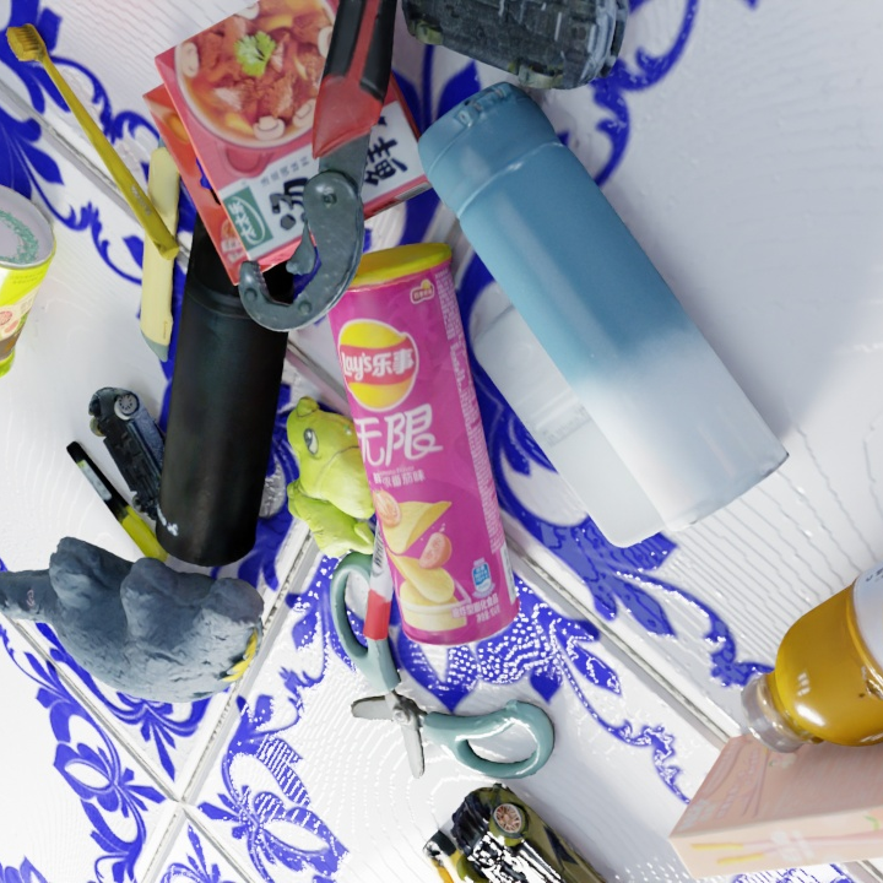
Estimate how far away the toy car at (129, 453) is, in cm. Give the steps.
Edges: (92, 397), (159, 518)
Real size across the line of sight ≈ 10.0 cm
Apparent size = √((159 − 92)² + (518 − 397)²) = 138 px
Focal length ≈ 1130 px
Distance from the camera = focal length × real size / apparent size = 1130 × 10.0 / 138 = 81.9 cm
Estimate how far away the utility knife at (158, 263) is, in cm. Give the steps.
Edges: (164, 147), (154, 352)
Real size across the line of sight ≈ 13.0 cm
Apparent size = √((164 − 154)² + (352 − 147)²) = 205 px
Distance from the camera = focal length × real size / apparent size = 1130 × 13.0 / 205 = 71.7 cm
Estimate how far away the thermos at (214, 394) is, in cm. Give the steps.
Edges: (212, 244), (171, 556)
Real size across the line of sight ≈ 19.7 cm
Apparent size = √((212 − 171)² + (556 − 244)²) = 315 px
Distance from the camera = focal length × real size / apparent size = 1130 × 19.7 / 315 = 70.7 cm
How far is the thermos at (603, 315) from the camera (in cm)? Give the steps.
Edges: (436, 120), (711, 513)
Real size across the line of sight ≈ 22.1 cm
Apparent size = √((711 − 436)² + (513 − 120)²) = 480 px
Distance from the camera = focal length × real size / apparent size = 1130 × 22.1 / 480 = 52.0 cm
